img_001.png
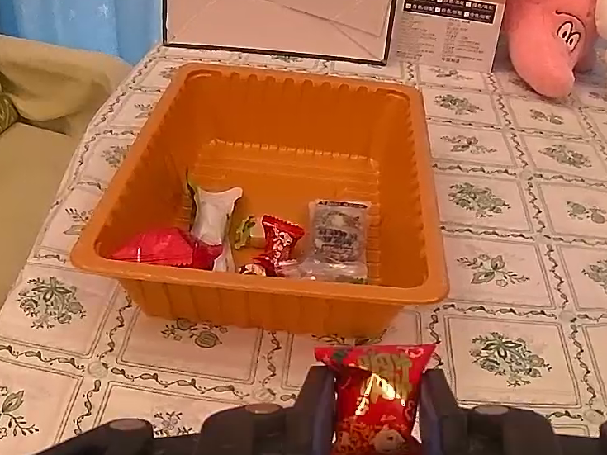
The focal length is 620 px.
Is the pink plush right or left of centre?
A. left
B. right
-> B
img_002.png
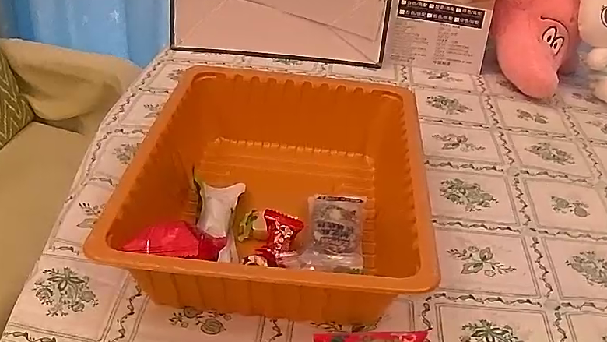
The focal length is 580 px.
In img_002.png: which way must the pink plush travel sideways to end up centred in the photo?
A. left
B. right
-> A
